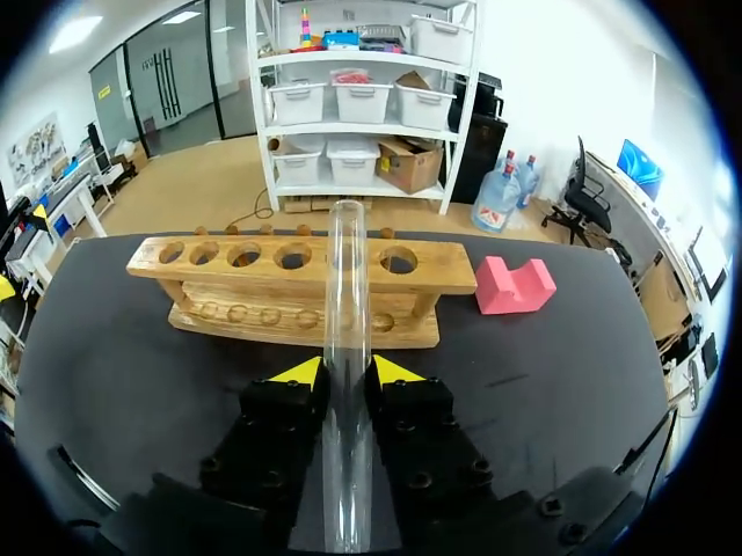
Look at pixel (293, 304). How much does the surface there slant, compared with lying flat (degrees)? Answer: 7
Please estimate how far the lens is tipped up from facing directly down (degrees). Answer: 40
